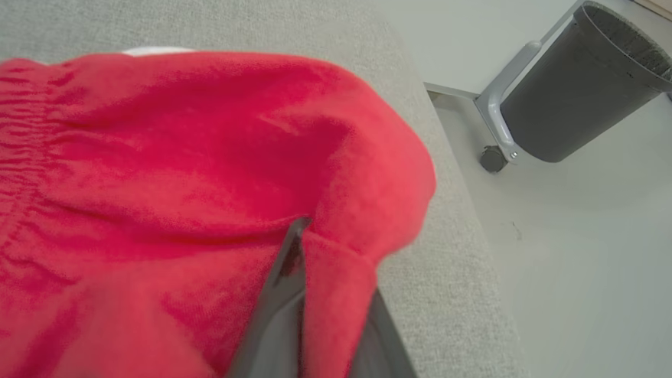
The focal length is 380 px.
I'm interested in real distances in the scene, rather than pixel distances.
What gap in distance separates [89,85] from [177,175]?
0.145 ft

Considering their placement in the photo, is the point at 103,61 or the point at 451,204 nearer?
the point at 103,61

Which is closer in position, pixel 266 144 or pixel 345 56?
pixel 266 144

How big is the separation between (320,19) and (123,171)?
21.7cm

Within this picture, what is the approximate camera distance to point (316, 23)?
0.284m

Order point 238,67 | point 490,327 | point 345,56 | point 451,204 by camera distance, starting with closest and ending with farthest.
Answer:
point 238,67
point 490,327
point 451,204
point 345,56

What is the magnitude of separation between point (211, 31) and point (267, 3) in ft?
0.218

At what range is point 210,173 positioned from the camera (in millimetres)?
129

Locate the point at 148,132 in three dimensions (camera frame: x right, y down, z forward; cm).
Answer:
(-6.6, -2.0, 12.9)

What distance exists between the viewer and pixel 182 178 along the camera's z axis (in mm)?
127

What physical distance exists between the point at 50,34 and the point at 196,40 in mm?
72

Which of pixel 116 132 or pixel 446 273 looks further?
pixel 446 273

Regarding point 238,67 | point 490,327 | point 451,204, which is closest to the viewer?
point 238,67

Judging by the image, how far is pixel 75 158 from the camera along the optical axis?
0.398ft

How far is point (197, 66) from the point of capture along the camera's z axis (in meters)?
0.123

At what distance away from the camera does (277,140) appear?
0.121 metres

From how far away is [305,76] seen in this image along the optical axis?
0.119m

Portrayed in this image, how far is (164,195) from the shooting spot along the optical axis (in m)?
0.121

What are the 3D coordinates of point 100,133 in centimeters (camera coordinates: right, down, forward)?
(-8.3, -2.0, 12.6)

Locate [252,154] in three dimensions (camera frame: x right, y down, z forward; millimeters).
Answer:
(-28, -11, 126)

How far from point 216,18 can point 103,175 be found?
0.151 m

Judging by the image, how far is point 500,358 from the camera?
0.617 ft

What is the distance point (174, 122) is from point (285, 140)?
42mm
